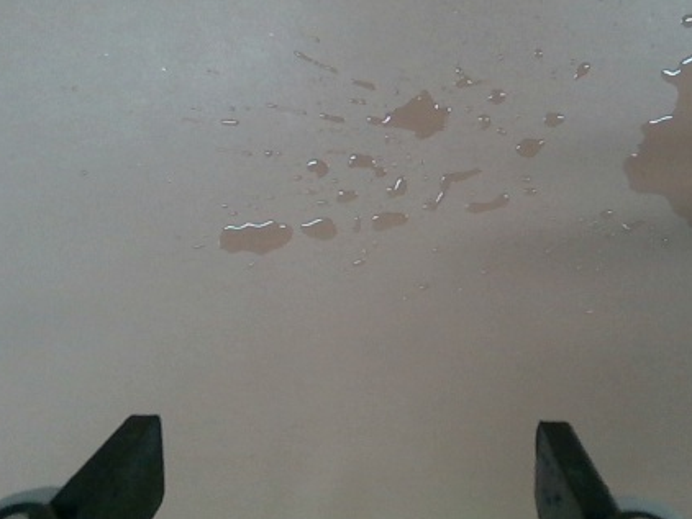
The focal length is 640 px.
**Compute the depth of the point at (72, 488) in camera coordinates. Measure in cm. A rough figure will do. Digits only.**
13

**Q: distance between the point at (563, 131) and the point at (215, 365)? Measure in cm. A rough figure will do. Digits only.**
43

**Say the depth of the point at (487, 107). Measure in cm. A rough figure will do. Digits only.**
59

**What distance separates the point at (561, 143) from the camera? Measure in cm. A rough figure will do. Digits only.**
59

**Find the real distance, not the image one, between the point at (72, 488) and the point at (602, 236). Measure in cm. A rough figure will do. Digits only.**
58

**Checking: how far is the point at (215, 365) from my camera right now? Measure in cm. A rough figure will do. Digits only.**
68

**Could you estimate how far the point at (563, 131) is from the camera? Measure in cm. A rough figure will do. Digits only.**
59

